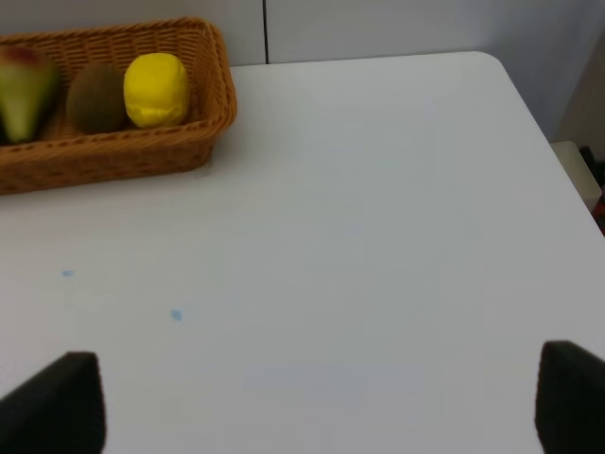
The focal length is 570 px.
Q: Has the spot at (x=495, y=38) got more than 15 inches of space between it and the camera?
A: yes
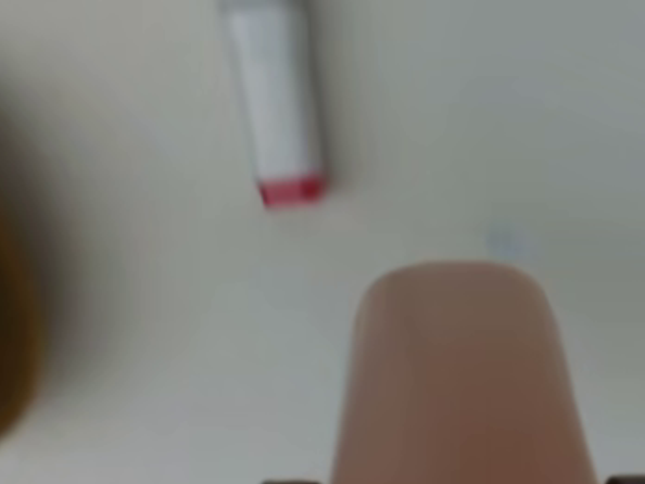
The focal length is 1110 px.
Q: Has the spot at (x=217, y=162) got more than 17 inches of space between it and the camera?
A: no
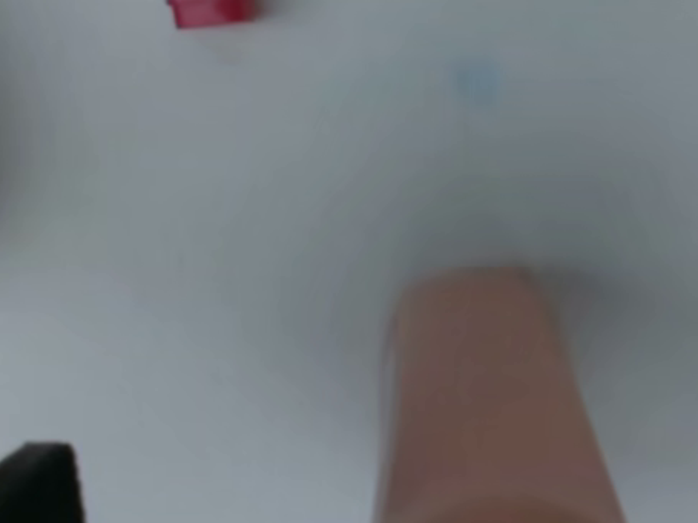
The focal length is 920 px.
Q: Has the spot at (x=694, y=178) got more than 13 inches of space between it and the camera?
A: no
